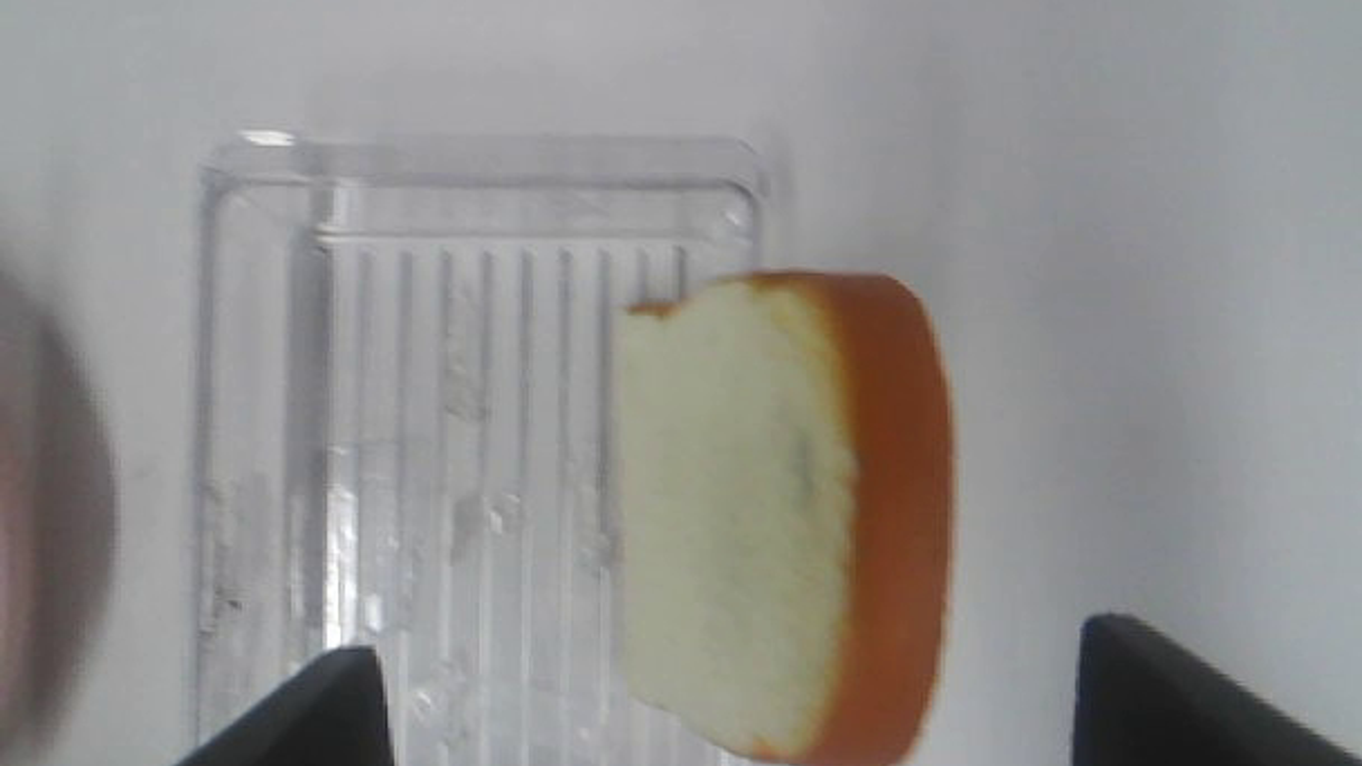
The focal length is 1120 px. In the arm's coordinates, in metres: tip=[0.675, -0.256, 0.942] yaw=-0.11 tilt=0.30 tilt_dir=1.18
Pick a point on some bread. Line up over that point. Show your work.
Bread: pixel (785, 404)
Going straight down, the gripper lands at: (647, 492)
Gap right in the picture ≈ 0.023 m
Gap up in the picture ≈ 0.027 m
Picture right, in the arm's axes = (cos(yaw), sin(yaw)) = (cos(-0.11), sin(-0.11)) = (0.994, -0.110)
Picture up, in the arm's axes = (-sin(yaw), cos(yaw)) = (0.110, 0.994)
Move = gap right * picture right + gap up * picture up = 0.023 * (0.994, -0.110) + 0.027 * (0.110, 0.994) = (0.026, 0.024) m
New position = tip + move = (0.675, -0.256) + (0.026, 0.024) = (0.701, -0.232) m
Distance to move = sqrt(0.026^2 + 0.024^2) = 0.035 m
Lined up to begin with (within 0.02 m)? 0.035 >= 0.02, so no
